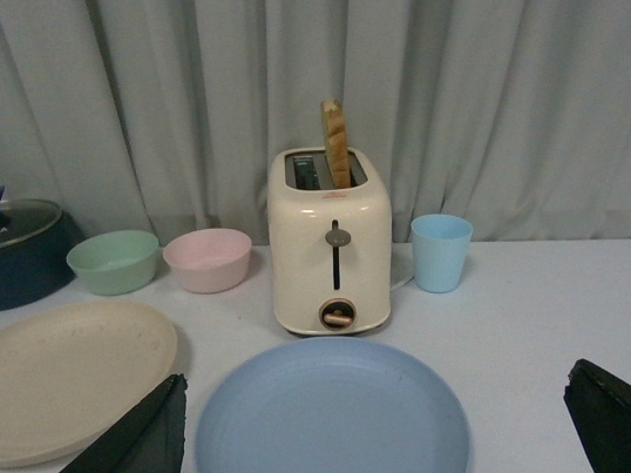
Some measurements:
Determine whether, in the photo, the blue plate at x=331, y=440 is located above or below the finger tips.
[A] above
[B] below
B

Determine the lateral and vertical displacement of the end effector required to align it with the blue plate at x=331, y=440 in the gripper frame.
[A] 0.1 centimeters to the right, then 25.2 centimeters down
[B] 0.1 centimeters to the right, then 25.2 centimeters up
A

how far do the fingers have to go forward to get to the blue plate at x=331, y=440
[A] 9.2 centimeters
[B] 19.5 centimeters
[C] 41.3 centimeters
B

